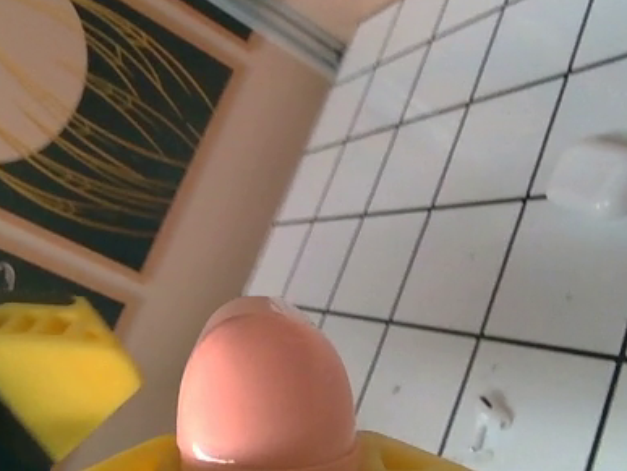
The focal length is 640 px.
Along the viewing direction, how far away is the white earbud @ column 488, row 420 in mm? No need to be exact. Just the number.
387
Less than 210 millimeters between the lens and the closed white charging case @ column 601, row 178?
No
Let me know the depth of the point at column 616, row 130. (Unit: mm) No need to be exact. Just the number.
410
